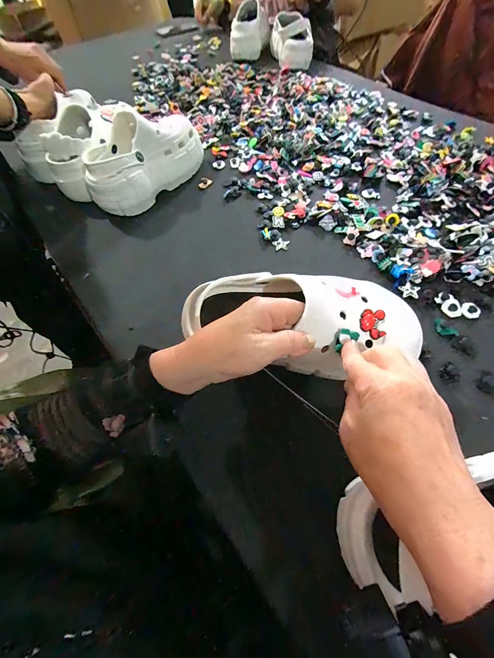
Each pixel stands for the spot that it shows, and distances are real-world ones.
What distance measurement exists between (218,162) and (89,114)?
25.7 centimetres

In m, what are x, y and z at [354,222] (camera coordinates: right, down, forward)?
(0.185, -0.182, 0.458)

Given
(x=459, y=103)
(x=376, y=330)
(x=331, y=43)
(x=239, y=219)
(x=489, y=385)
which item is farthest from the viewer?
(x=459, y=103)

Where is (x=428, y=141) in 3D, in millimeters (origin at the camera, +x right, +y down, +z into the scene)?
(404, -420, 598)

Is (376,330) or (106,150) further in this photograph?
(106,150)

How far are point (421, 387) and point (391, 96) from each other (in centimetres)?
90.0

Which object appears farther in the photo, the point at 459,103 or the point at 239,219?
the point at 459,103

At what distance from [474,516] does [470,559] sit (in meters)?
0.02

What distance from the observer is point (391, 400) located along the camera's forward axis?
163 millimetres

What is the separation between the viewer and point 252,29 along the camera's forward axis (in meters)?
0.86

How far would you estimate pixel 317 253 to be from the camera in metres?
0.44

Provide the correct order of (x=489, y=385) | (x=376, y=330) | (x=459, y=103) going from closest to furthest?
(x=376, y=330)
(x=489, y=385)
(x=459, y=103)

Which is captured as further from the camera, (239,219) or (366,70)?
(366,70)

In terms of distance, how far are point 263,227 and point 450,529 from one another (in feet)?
1.44

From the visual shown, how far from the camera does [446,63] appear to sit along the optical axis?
3.458ft

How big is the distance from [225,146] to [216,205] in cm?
20.0

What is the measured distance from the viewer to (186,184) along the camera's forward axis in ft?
1.78

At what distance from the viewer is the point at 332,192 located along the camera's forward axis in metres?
0.51

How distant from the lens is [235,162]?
1.890ft

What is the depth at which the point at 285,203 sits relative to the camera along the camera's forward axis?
49.7 cm

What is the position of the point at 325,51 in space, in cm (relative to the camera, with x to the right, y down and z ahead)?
(29.7, -104.4, 100.6)

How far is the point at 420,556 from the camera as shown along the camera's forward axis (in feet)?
0.45

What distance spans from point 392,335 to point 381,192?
15.30 inches
